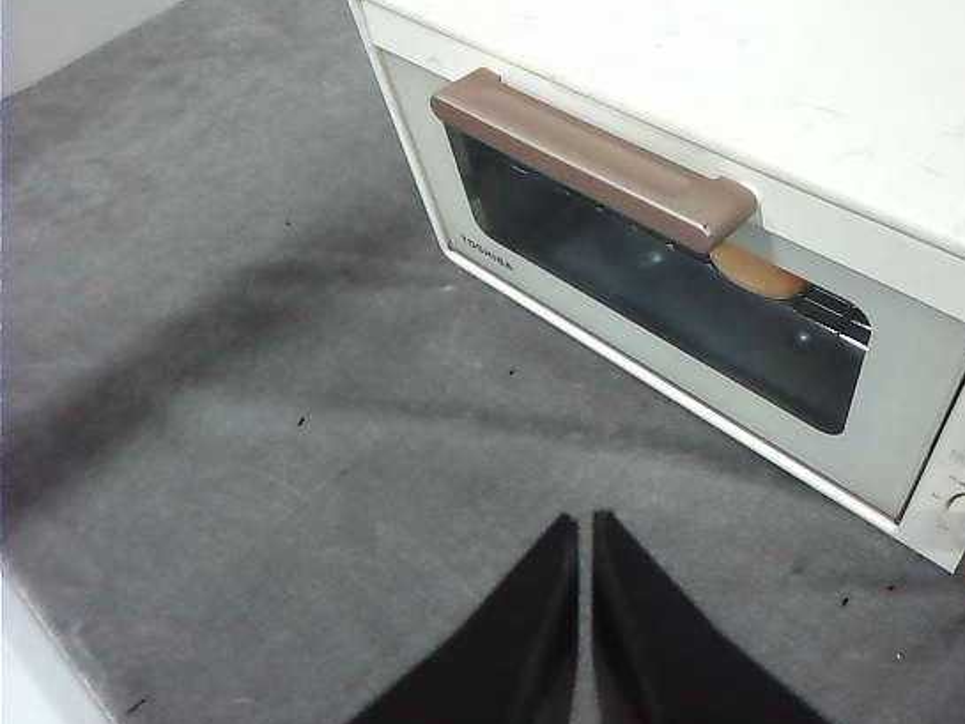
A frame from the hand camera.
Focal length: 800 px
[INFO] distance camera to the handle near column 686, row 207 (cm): 26.4
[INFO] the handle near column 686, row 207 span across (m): 0.025
